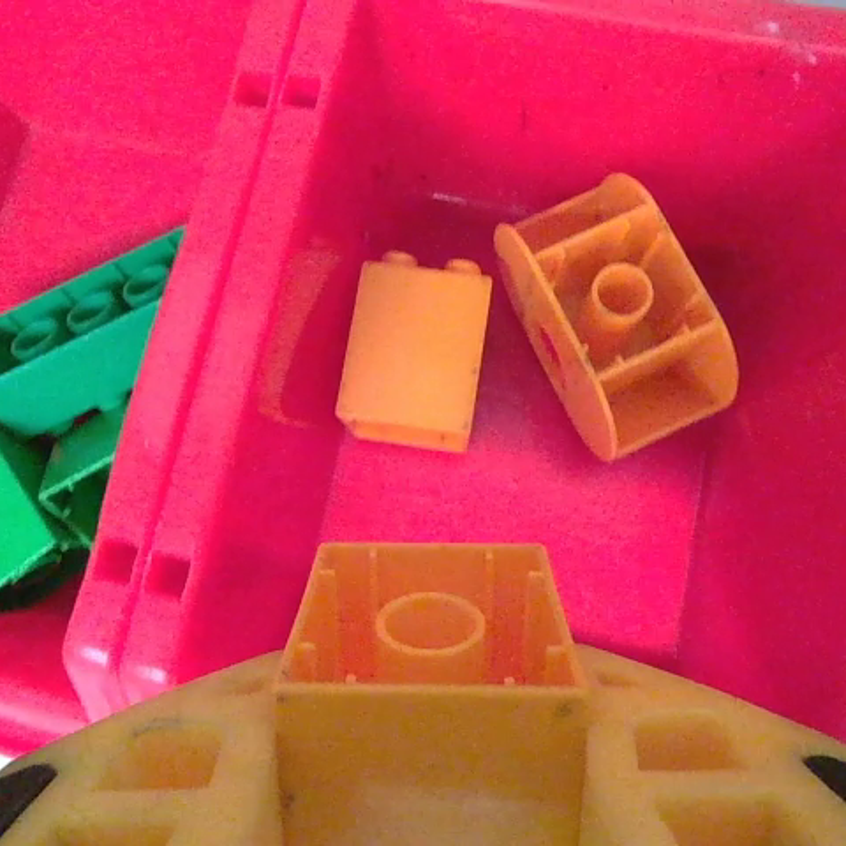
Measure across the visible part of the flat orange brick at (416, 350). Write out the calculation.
Actual span ≈ 3.2 cm
Endpoints: (347, 340), (481, 360)
Span in the image = √((481 − 347)² + (360 − 340)²) = 135 px
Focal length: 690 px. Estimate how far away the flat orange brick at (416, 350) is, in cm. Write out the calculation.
Distance = focal length × actual span / span in the image = 690 × 3.2 / 135 = 16.4 cm
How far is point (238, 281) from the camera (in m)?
0.120
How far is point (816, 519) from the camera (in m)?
0.122
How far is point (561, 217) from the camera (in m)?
0.170
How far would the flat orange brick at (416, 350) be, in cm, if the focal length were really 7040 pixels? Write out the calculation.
Distance = focal length × actual span / span in the image = 7040 × 3.2 / 135 = 166.9 cm
